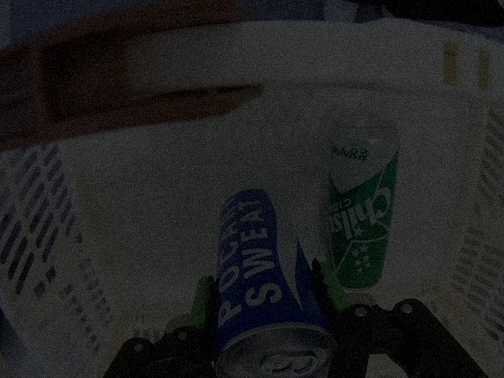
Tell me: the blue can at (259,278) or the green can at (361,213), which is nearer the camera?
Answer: Should be the blue can.
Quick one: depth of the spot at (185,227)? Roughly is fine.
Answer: Roughly 0.26 meters from the viewpoint.
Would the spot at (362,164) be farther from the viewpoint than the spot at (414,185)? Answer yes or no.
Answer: No.
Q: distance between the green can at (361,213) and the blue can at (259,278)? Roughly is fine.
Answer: ~0.12 meters
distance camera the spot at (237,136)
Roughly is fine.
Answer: It's 0.23 meters away.
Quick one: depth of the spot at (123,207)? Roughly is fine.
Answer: 0.25 meters or so.
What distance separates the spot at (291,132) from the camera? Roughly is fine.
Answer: Maybe 0.23 meters.
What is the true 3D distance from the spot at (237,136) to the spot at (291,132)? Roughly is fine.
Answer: Close to 0.04 meters.
